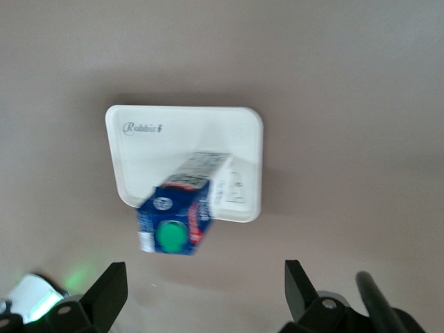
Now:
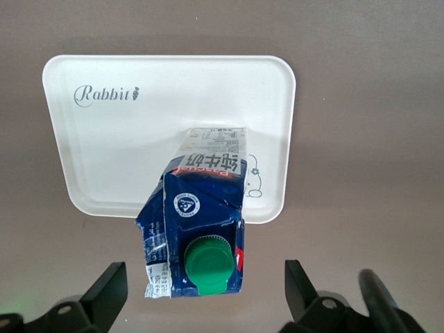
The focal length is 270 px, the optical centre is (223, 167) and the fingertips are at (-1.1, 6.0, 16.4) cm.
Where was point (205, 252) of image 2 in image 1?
[168, 229]
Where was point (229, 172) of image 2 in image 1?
[192, 187]
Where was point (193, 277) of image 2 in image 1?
[162, 241]
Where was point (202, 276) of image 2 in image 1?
[167, 241]
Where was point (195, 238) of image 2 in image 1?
[165, 221]
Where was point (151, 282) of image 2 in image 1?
[143, 241]
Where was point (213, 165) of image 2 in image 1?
[187, 182]
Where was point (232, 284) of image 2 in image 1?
[186, 248]
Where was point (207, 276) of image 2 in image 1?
[169, 241]
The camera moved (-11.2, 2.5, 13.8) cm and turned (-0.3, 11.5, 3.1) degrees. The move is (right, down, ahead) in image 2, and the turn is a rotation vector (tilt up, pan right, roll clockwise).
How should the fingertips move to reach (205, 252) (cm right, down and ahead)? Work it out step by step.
Match in image 1: (168, 229)
Lens distortion: small
With the camera's turn undone = (168, 229) rotated by (0.3, -11.5, -3.1) degrees = (112, 236)
Shift in x = 112 - 205 = -93 px
Pixels from centre = 112 - 223 = -111 px
Depth = (focal length * move right - pixels from centre * move ahead) / shift = (270 * (-11.2) - (-111) * 13.8) / (-93) = (-3024 - (-1531.8)) / (-93) = -1492.2 / (-93) = 16.0 cm
Right of the camera = (x - centre x) * depth / focal length = (205 - 223) * 16.0 / 270 = -1.1 cm
Down from the camera = (y - centre y) * depth / focal length = (252 - 167) * 16.0 / 270 = 5.0 cm
From the fingertips = (right, down, depth) - fingertips = (-1.1, 5.0, 16.0) - (-1.1, 6.0, 16.4) = (0.0, -1.0, -0.4) cm
If I closed now, would that point be between the fingertips? yes
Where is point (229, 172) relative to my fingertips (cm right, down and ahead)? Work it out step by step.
Match in image 1: (192, 187)
Lens distortion: small
With the camera's turn undone = (192, 187) rotated by (0.3, -11.5, -3.1) degrees = (136, 190)
Shift in x = 136 - 229 = -93 px
Pixels from centre = 136 - 223 = -87 px
Depth = (focal length * move right - pixels from centre * move ahead) / shift = (270 * (-11.2) - (-87) * 13.8) / (-93) = (-3024 - (-1200.6)) / (-93) = -1823.4 / (-93) = 19.6 cm
Right of the camera = (x - centre x) * depth / focal length = (229 - 223) * 19.6 / 270 = 0.4 cm
Down from the camera = (y - centre y) * depth / focal length = (172 - 167) * 19.6 / 270 = 0.4 cm
From the fingertips = (right, down, depth) - fingertips = (0.4, 0.4, 19.6) - (-1.1, 6.0, 16.4) = (1.5, -5.6, 3.2) cm
If I closed now, would that point be between the fingertips? no
